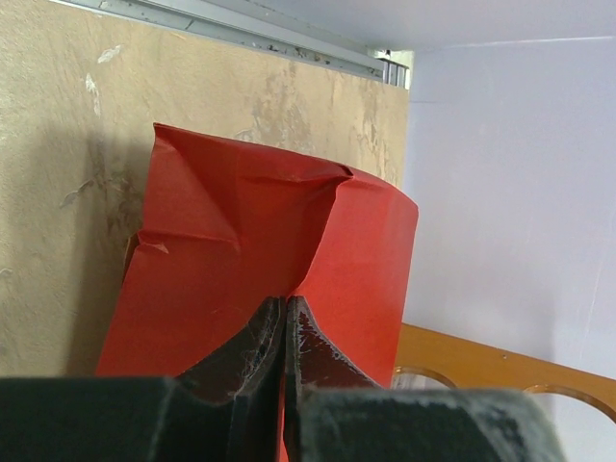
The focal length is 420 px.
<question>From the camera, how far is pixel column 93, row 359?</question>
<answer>~197 mm</answer>
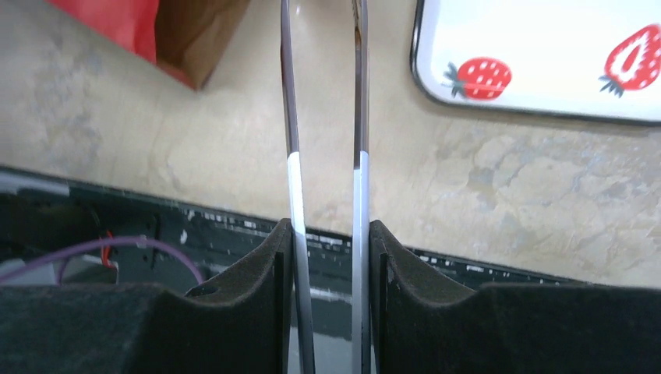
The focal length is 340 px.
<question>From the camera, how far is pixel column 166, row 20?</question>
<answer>~366 mm</answer>
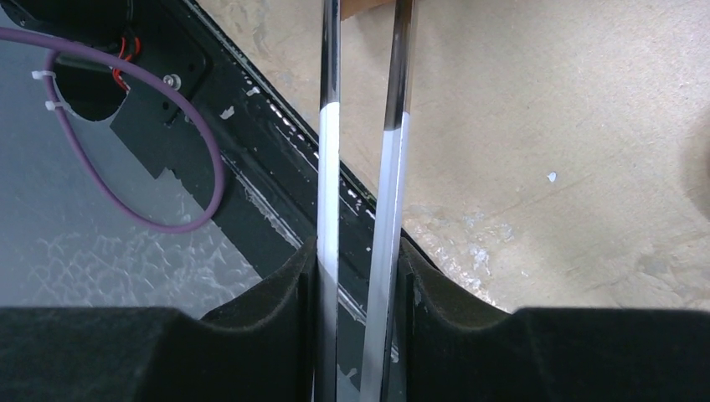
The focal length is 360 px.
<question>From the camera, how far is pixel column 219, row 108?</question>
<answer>~288 mm</answer>
